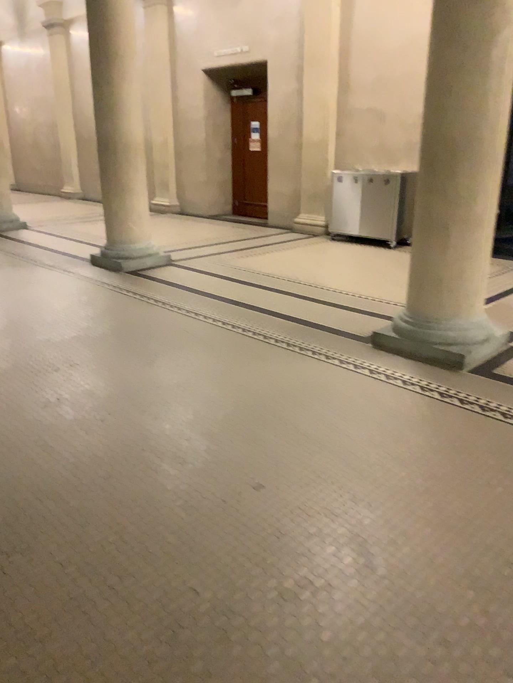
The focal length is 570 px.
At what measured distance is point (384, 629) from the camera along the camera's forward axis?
5.82ft

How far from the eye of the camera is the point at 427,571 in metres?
2.02

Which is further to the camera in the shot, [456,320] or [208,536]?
[456,320]

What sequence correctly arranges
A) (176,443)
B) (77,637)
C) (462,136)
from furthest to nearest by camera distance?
(462,136) → (176,443) → (77,637)

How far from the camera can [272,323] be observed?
4801 mm

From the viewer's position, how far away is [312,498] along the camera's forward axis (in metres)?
2.43

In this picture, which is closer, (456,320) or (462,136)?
(462,136)

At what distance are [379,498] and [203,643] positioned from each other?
101 cm

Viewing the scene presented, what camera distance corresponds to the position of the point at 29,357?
4.03m

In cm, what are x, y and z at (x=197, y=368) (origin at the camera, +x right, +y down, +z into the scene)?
(-39, 23, 384)

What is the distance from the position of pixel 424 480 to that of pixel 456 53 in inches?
100.0

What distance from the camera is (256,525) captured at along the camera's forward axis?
2.26 m

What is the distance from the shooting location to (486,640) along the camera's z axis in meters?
1.74

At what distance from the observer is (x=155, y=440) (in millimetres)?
2920

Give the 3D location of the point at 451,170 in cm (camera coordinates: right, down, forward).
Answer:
(125, -104, 362)

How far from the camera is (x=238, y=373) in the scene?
12.4ft

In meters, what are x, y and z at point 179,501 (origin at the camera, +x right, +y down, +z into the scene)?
(-0.32, 0.71, 2.41)

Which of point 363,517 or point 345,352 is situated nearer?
point 363,517

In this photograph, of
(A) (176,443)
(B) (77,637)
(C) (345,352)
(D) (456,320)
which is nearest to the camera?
(B) (77,637)

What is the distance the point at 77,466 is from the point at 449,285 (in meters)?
2.64

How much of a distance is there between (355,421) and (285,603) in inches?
54.1

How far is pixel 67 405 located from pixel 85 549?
1334 millimetres

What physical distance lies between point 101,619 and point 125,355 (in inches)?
94.9
